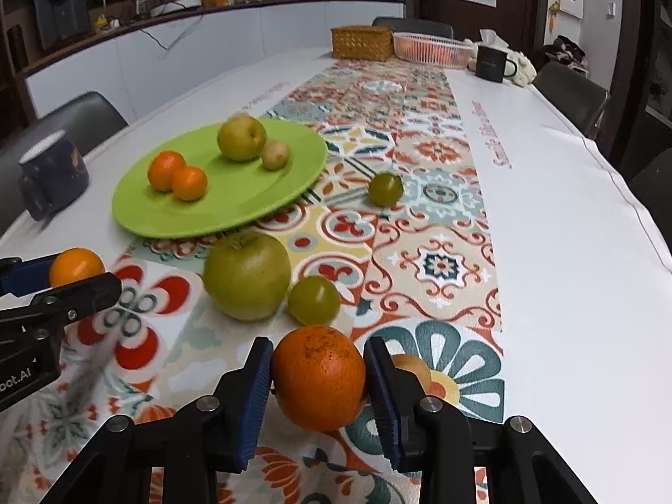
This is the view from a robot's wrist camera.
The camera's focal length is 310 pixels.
Query: The darker orange located at (x=320, y=379) stays put while the big green apple is moved to it. Is that move closer to the camera or farther from the camera?
A. closer B. farther
Result: A
Query: On screen, relative to the darker orange located at (x=320, y=379), is the small green fruit located at (x=314, y=300) up or down?
A. down B. up
Result: B
Query: Hey, quick question: would the big green apple be too wide for the gripper if the fingers open to 0.032 m?
A. Yes B. No
Result: A
Query: Direction in the image for moving the big green apple to the darker orange located at (x=320, y=379)? Pick up or down.
A. up B. down
Result: B
Query: To reach the small green fruit located at (x=314, y=300), which is stationary, would the darker orange located at (x=320, y=379) move closer to the camera or farther from the camera?
A. closer B. farther
Result: B
